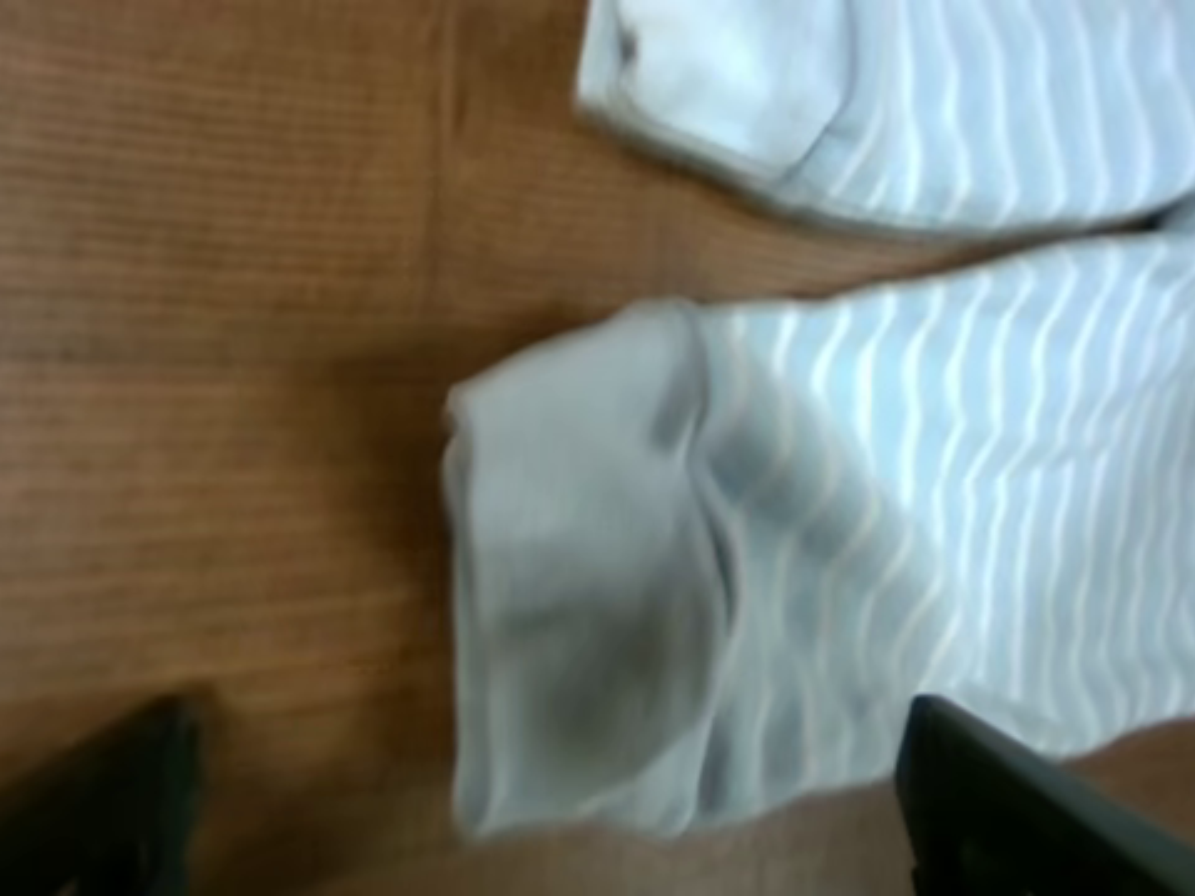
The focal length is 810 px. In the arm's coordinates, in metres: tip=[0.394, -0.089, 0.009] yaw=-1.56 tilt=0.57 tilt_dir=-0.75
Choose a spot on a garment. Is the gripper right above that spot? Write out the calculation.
Garment: pixel (969, 486)
Going straight down, the gripper lands at: (498, 692)
Offset right in the image ~ 0.093 m
Offset up in the image ~ 0.025 m
Image right, in the arm's axes = (cos(yaw), sin(yaw)) = (cos(-1.56), sin(-1.56)) = (0.011, -1.000)
Image up, in the arm's axes = (-sin(yaw), cos(yaw)) = (1.000, 0.011)
Move = offset right * image right + offset up * image up = 0.093 * (0.011, -1.000) + 0.025 * (1.000, 0.011) = (0.026, -0.093) m
Target = tip + move = (0.394, -0.089) + (0.026, -0.093) = (0.420, -0.182) m
Distance to move = sqrt(0.026**2 + (-0.093)**2) = 0.097 m
Lined up (within 0.02 m)? 0.097 >= 0.02, so no
